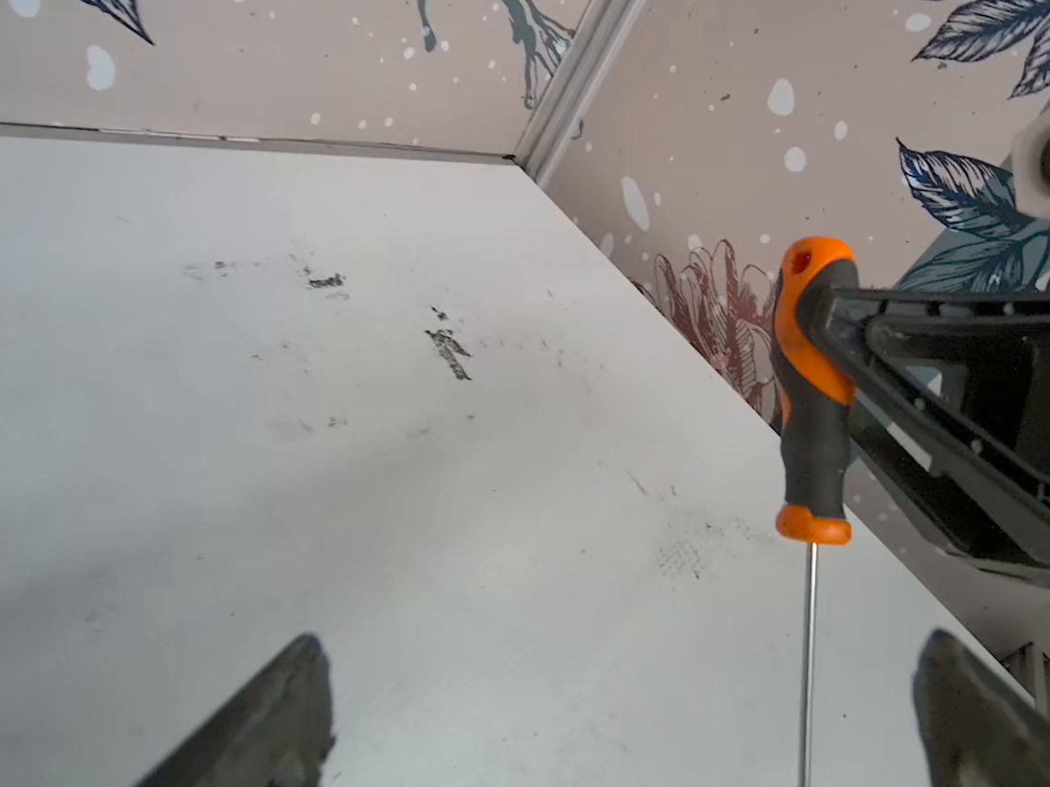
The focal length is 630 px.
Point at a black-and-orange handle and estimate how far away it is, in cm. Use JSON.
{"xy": [818, 261], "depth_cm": 17.7}
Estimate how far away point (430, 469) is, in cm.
36.2
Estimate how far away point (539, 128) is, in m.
0.790
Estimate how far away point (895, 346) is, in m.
0.174
